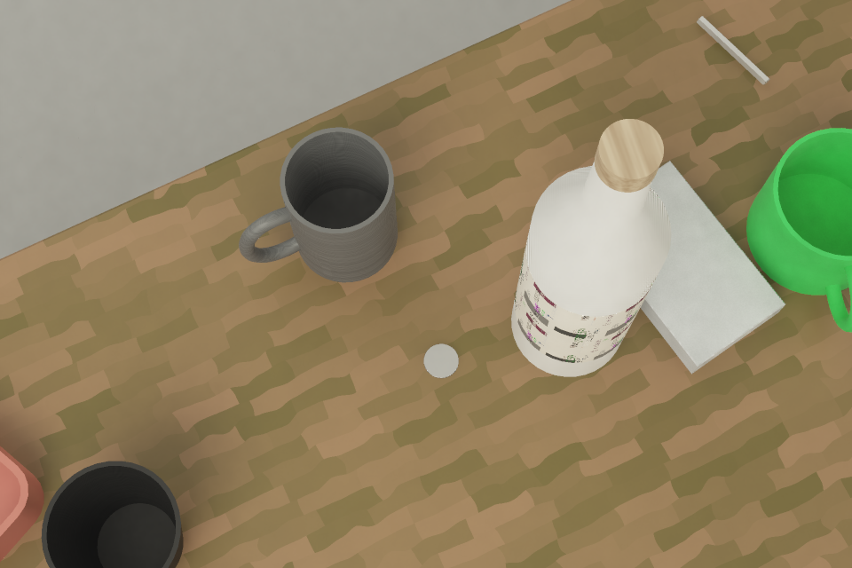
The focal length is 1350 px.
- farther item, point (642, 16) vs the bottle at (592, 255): Point (642, 16)
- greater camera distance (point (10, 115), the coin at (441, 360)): Point (10, 115)
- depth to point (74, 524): 826 millimetres
